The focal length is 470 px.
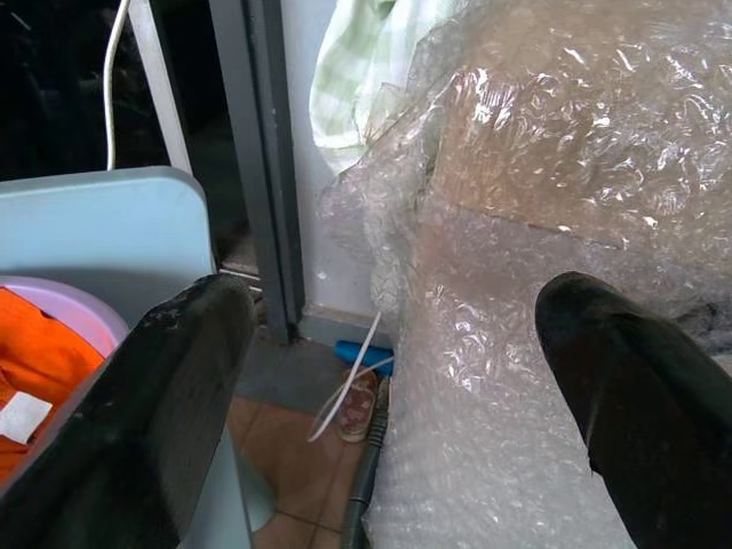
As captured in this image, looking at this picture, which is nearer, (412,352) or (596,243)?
(596,243)

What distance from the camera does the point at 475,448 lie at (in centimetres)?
17.5

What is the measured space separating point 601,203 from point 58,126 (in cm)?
125.2

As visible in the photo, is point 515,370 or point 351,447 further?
point 351,447

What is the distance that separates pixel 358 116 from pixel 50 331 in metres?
0.308

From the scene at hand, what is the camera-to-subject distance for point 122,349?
67 millimetres

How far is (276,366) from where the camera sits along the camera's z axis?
3.288 ft

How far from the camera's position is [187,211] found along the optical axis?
410 millimetres

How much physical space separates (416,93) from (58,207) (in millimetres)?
354

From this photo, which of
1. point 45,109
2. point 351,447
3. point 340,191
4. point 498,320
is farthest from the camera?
point 45,109

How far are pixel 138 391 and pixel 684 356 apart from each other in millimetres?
75

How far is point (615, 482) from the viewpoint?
76 mm

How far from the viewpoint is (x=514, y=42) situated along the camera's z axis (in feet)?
0.356

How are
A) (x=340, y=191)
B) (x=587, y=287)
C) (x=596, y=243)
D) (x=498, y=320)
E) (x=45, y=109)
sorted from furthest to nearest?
(x=45, y=109) → (x=340, y=191) → (x=498, y=320) → (x=596, y=243) → (x=587, y=287)

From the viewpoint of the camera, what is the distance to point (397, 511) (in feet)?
0.812

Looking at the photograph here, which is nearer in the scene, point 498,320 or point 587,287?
point 587,287

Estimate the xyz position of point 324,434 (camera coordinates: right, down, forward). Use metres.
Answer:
(-0.093, 0.317, 0.909)

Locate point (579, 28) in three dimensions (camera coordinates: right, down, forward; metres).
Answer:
(0.046, -0.054, 0.102)

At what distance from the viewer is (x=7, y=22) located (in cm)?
91.0

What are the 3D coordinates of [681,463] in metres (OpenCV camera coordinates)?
(0.041, 0.025, 0.061)

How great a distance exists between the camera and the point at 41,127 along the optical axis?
106.1 centimetres

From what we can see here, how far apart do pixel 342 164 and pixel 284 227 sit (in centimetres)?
61.3

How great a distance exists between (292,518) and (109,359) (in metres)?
0.888
